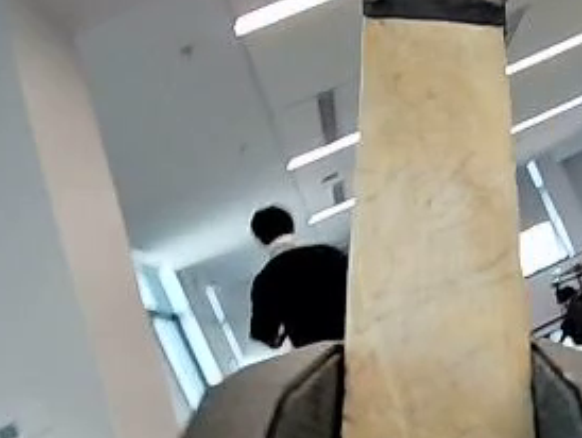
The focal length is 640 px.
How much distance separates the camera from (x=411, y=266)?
0.094 meters

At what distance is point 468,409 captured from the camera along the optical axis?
8.3 cm

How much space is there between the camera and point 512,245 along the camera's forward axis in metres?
0.094

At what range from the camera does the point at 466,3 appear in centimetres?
11.9

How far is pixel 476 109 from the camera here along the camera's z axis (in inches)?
4.22

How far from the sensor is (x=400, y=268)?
0.308 feet
